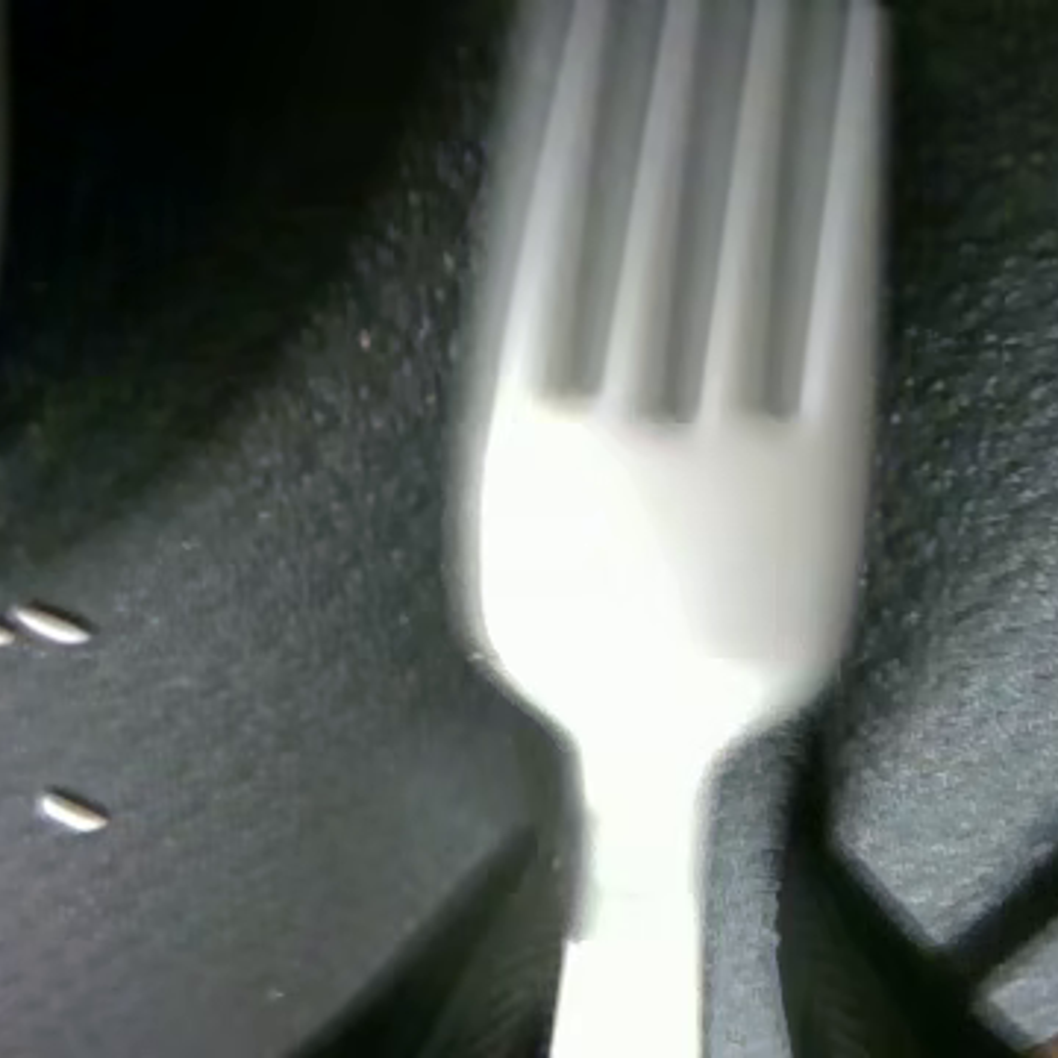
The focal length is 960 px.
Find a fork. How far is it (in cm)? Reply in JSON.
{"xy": [665, 451], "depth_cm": 6.4}
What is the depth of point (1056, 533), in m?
0.07
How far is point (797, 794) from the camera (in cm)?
9.0
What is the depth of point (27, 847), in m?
0.11
